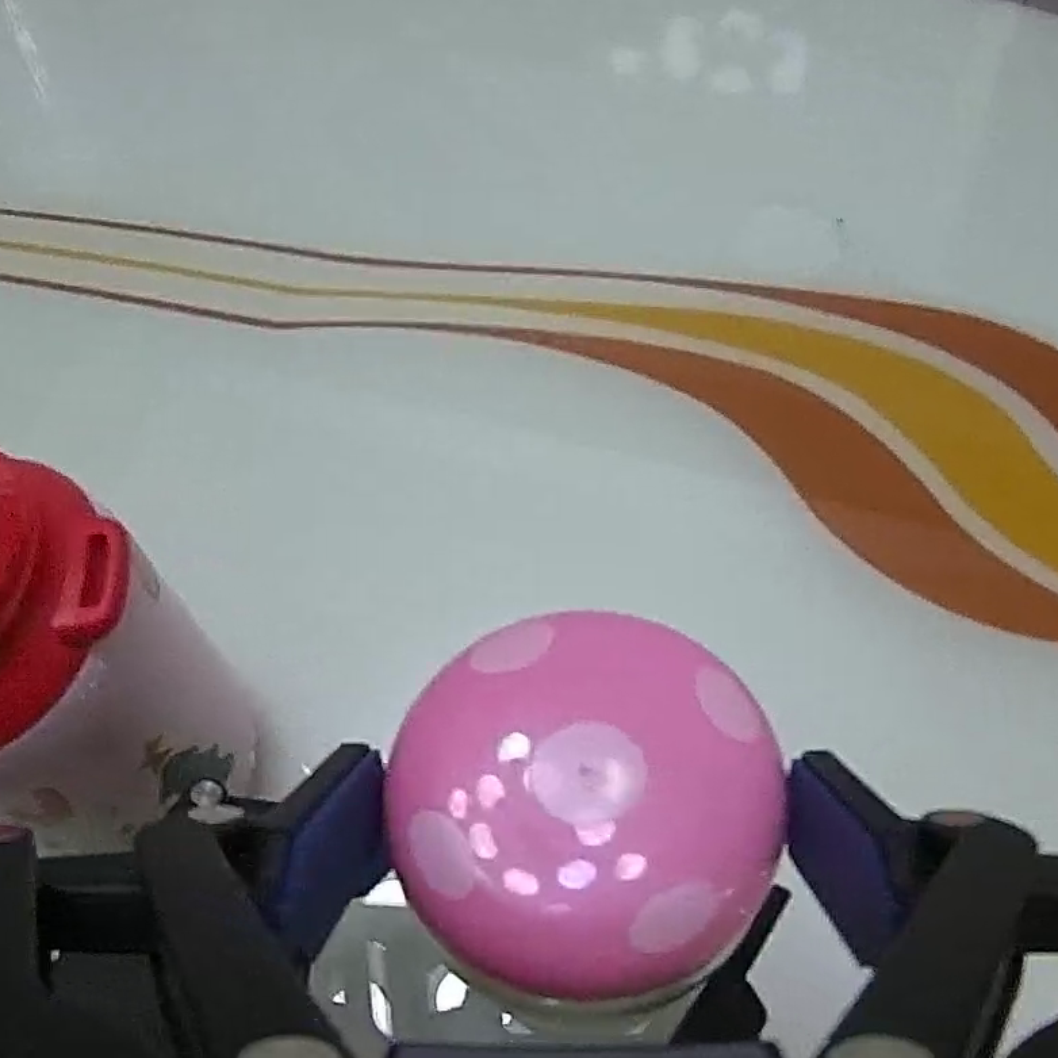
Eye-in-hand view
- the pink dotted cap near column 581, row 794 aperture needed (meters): 0.056
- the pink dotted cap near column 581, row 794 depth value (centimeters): 12.7
